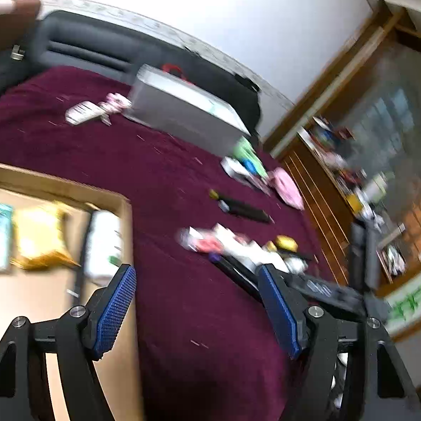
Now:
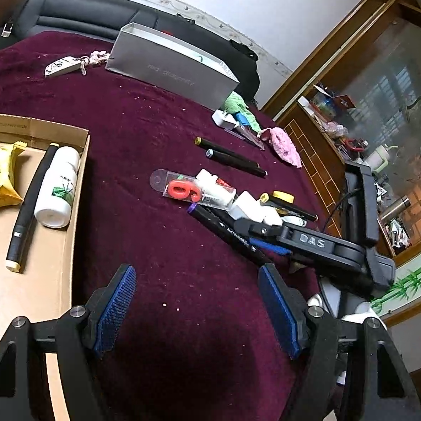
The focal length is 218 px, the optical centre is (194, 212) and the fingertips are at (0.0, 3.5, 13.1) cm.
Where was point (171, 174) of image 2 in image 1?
[194, 230]
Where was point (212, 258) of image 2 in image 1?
[230, 301]
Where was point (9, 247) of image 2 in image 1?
[64, 303]
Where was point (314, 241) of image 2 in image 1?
[321, 289]
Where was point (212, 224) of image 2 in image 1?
[230, 272]
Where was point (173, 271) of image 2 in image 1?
[200, 314]
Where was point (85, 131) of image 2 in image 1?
[124, 199]
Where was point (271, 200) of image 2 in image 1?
[277, 248]
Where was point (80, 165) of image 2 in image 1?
[122, 231]
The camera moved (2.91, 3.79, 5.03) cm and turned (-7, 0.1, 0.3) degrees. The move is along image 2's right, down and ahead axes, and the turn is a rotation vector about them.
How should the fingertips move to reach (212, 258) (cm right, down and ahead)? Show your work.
In image 1: (230, 301)
Lens distortion: too large to triangulate
Estimated depth ~ 25.3 cm
Right of the camera ~ 2.1 cm
Down from the camera ~ 5.5 cm
Offset = (right, down, depth) - fingertips = (2.1, 5.5, 25.3) - (0.0, 3.5, 13.1) = (2.1, 2.0, 12.2) cm
Between the fingers? no
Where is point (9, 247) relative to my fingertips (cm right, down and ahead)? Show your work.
In image 1: (64, 303)
Lens distortion: too large to triangulate
Estimated depth ~ 12.6 cm
Right of the camera ~ -14.9 cm
Down from the camera ~ 2.8 cm
Offset = (right, down, depth) - fingertips = (-14.9, 2.8, 12.6) - (0.0, 3.5, 13.1) = (-14.9, -0.7, -0.5) cm
Between the fingers? no
